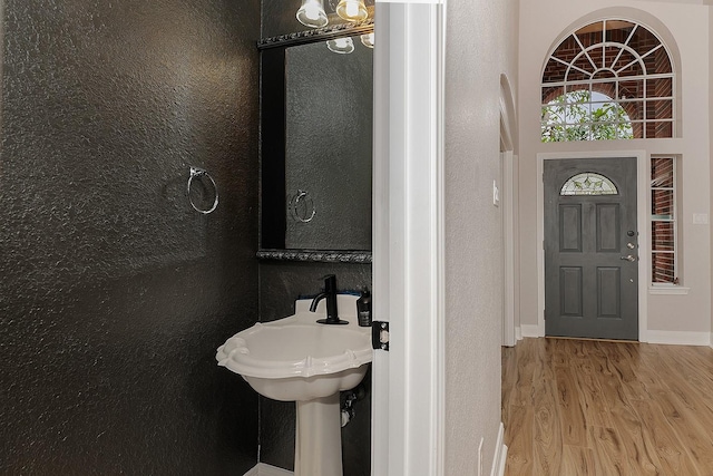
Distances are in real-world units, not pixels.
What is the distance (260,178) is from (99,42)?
0.84 metres

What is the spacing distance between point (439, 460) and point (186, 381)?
1136 mm

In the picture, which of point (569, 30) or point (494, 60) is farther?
point (569, 30)

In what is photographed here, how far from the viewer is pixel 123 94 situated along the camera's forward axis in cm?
148

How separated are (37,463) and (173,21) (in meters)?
1.44

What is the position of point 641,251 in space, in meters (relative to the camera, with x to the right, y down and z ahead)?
(2.77, 0.13, 4.56)

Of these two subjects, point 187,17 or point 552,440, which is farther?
point 552,440

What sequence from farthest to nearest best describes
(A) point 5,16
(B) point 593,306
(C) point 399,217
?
(B) point 593,306, (A) point 5,16, (C) point 399,217

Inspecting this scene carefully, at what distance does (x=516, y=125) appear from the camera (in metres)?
4.29

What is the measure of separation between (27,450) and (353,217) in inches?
50.4

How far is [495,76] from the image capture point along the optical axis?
2027 millimetres

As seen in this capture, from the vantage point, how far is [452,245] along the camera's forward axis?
1.07 meters

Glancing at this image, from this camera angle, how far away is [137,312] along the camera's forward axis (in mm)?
1541

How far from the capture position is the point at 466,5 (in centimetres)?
125

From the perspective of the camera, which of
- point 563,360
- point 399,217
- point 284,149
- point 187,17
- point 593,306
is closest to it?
point 399,217

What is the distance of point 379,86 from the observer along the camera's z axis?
93cm

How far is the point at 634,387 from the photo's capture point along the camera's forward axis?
3273 mm

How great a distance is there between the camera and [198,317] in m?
1.80

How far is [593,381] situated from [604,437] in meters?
0.97

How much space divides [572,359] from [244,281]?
3151 millimetres

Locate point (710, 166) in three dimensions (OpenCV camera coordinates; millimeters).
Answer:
(3303, -666, 4383)

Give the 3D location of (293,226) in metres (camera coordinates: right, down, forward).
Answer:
(-0.27, -0.05, 2.04)
